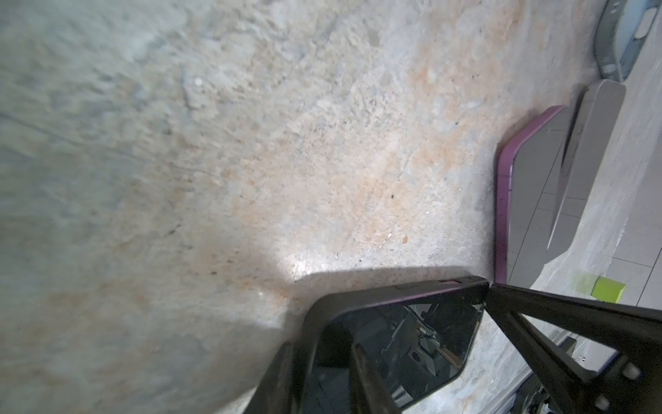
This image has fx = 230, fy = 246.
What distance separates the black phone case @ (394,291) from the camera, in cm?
~11.3 centimeters
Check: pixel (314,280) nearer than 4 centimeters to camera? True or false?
False
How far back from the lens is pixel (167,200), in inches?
~2.5 inches
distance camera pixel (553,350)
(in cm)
~13.6 centimeters
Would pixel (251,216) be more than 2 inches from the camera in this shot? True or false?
True
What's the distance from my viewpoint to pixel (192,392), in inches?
~3.1 inches
